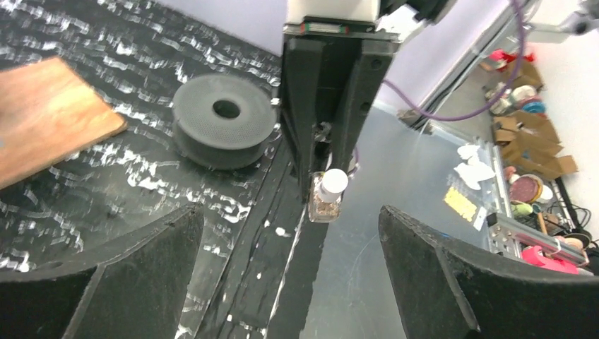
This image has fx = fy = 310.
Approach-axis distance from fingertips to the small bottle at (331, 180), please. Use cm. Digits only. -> 3.6
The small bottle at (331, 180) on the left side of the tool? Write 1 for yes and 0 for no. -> 0
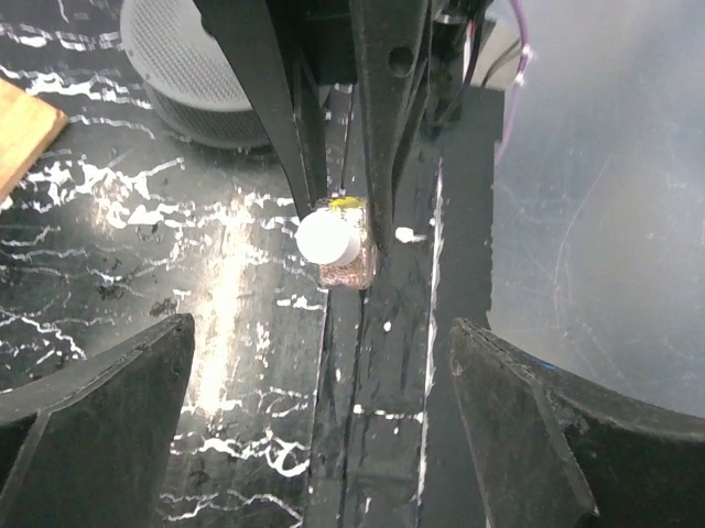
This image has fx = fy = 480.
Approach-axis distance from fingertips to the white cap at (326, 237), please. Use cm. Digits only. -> 1.4
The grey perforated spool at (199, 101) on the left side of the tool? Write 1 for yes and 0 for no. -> 1
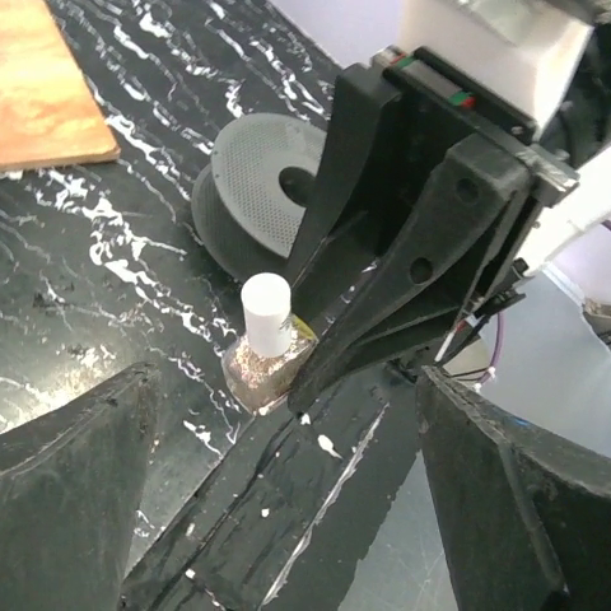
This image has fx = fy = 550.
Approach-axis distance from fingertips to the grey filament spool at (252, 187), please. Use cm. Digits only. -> 35.2
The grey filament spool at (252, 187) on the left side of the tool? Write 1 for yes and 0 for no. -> 1
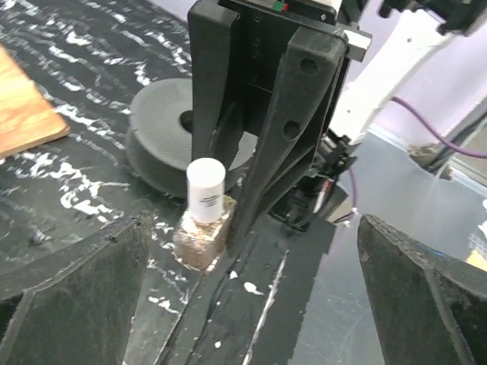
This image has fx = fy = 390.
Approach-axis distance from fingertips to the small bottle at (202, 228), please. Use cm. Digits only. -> 1.8
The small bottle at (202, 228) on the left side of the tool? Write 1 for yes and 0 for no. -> 1
